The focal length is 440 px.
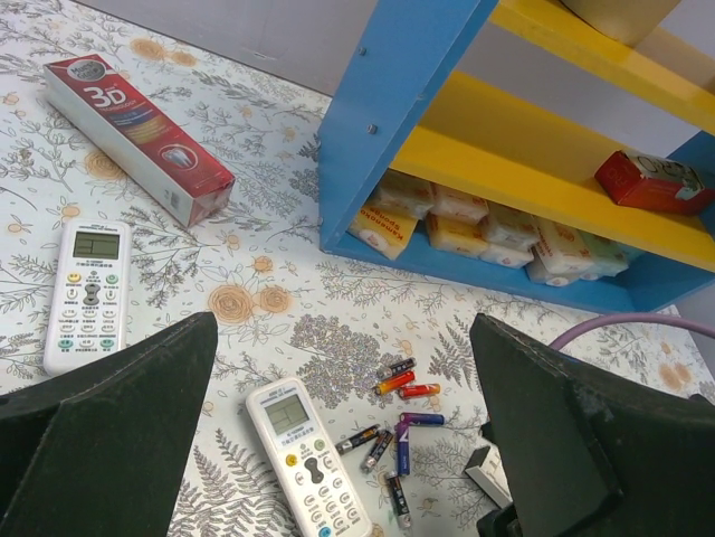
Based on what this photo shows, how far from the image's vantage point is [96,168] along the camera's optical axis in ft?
1.335

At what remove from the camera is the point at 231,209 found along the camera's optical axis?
44.7 centimetres

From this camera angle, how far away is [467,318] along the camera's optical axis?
504 mm

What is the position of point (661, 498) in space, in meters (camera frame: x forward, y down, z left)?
(0.062, 0.032, -0.045)

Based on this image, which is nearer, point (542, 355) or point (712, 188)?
point (542, 355)

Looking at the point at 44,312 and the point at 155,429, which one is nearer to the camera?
the point at 155,429

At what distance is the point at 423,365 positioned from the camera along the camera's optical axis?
44.2 centimetres

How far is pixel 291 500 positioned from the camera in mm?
303

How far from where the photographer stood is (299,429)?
33.1 cm

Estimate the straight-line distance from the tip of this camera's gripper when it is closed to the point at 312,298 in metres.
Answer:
0.282

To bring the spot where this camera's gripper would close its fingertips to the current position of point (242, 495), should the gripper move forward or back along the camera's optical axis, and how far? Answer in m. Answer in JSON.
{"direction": "forward", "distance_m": 0.162}

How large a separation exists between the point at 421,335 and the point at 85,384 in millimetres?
401

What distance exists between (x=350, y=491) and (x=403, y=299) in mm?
214

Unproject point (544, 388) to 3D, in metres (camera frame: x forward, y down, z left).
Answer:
(0.096, 0.026, -0.043)

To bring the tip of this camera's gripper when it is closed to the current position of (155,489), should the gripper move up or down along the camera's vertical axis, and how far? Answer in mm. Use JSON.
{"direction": "down", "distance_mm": 34}

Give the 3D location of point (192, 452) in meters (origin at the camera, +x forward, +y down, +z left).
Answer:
(0.313, 0.129, 0.112)

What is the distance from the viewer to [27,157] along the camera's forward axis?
38.4cm

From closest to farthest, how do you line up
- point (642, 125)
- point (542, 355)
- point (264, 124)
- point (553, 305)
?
point (542, 355) < point (264, 124) < point (553, 305) < point (642, 125)

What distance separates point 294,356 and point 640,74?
0.351 meters

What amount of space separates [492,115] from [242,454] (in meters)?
0.423

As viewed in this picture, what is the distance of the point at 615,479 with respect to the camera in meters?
0.071

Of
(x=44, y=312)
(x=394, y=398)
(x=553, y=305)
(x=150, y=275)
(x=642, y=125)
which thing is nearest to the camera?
(x=44, y=312)

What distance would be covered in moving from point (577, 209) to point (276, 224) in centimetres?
31.3

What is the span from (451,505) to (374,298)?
0.204 meters

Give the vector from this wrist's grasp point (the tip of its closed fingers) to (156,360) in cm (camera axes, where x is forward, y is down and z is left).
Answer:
(-4.4, 0.3, 4.5)

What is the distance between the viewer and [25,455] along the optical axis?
0.063m

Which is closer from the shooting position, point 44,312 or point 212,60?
point 44,312
